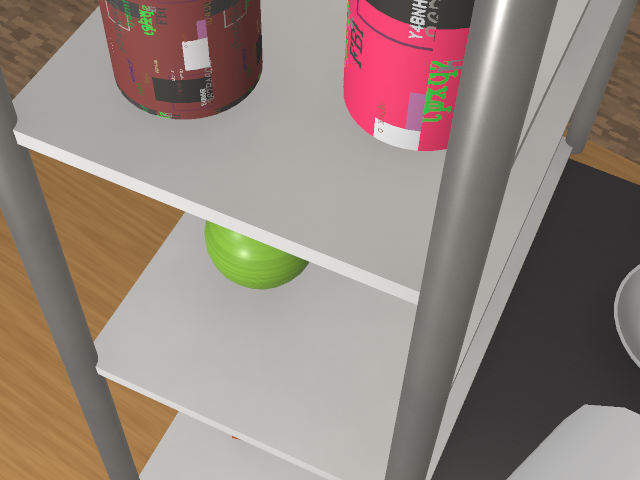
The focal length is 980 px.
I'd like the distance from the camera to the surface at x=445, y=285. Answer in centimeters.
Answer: Approximately 34.1 cm.
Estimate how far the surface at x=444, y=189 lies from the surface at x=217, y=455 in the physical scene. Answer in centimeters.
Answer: Approximately 51.7 cm.
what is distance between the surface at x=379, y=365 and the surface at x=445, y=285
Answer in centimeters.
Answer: Approximately 25.4 cm.
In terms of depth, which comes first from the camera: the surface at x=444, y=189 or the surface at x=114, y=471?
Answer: The surface at x=444, y=189.
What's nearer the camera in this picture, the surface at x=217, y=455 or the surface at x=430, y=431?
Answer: The surface at x=430, y=431.
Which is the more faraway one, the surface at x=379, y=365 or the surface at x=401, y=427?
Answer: The surface at x=379, y=365.
